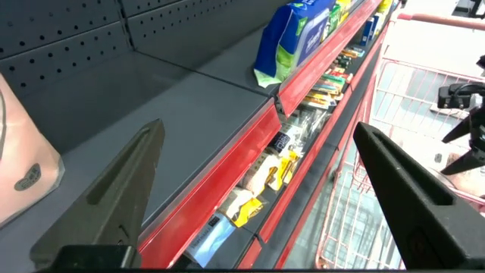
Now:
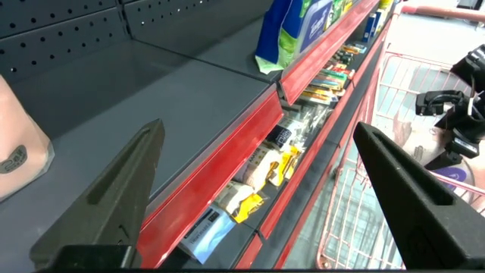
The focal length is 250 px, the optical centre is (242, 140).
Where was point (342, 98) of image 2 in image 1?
[340, 102]
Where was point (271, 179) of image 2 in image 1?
[270, 183]
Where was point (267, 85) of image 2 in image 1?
[266, 98]
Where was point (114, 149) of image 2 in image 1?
hidden
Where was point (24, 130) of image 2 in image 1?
[38, 148]
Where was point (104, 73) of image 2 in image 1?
[108, 87]
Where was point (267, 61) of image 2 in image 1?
[265, 74]
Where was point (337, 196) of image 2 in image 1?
[336, 199]
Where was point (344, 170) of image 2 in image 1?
[342, 172]
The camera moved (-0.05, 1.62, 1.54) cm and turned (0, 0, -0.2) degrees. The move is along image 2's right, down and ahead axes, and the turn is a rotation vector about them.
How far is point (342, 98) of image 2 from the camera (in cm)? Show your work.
In image 1: (340, 102)
Lens distortion: small
Corrected for the turn = (340, 102) rotated by (0, 0, 0.2) degrees = (340, 102)
Parallax in y = 102 - 98 = 4 px, too small to triangulate
Depth by eye ≈ 103.8 cm
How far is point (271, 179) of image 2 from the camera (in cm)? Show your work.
In image 1: (270, 183)
Lens distortion: small
Corrected for the turn = (270, 183) rotated by (0, 0, 0.2) degrees = (270, 183)
Parallax in y = 183 - 179 = 4 px, too small to triangulate
Depth by eye ≈ 72.9 cm
